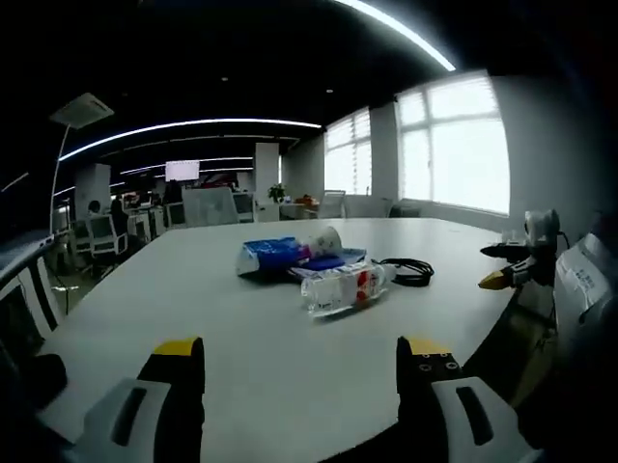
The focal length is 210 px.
Is the spot at pixel <296, 406> nearer to the camera than the glossy blue packet at <274, 256>, or the other way round? Use a full sentence. In this photo, of the glossy blue packet at <274, 256> and the spot at pixel <296, 406>, the one closer to the camera is the spot at pixel <296, 406>.
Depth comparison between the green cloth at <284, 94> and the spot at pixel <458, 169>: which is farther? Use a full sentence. This image doesn't seem to have a green cloth in it.
From the camera, how far is the spot at pixel <210, 245>, in centimeters? Use a full sentence. The image puts the spot at pixel <210, 245> at a depth of 66.6 cm.
